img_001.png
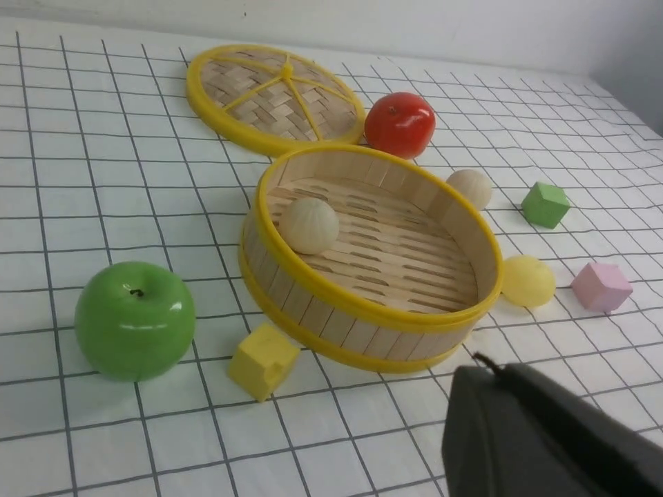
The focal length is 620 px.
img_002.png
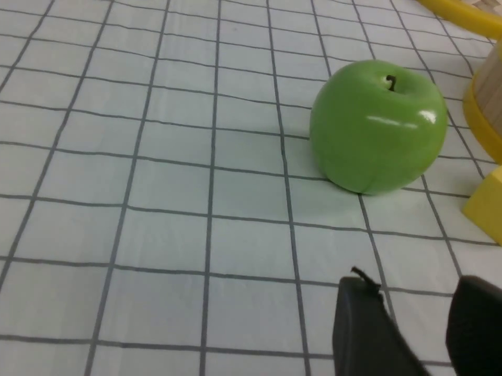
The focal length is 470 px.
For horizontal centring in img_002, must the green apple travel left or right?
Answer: Left.
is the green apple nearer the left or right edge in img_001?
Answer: Left.
